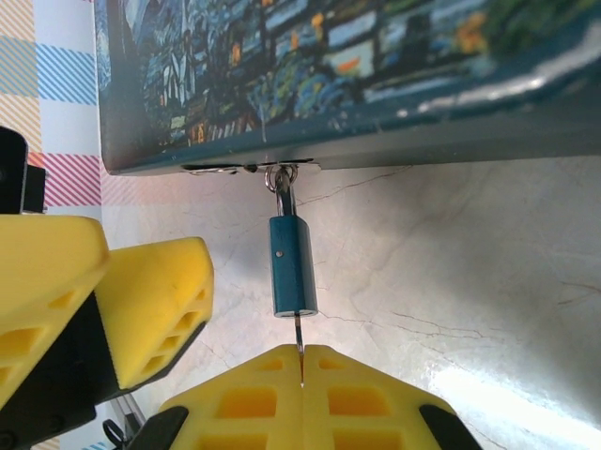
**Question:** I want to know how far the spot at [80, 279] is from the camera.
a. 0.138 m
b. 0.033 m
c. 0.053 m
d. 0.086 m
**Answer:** d

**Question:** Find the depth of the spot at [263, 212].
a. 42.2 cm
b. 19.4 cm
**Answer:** b

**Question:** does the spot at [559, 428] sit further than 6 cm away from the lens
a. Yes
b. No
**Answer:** a

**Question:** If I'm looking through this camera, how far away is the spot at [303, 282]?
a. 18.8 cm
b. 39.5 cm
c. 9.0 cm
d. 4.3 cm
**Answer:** c

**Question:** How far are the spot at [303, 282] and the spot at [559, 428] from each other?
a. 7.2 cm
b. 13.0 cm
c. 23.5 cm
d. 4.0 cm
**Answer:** a

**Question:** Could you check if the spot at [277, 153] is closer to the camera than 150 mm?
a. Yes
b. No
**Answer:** a

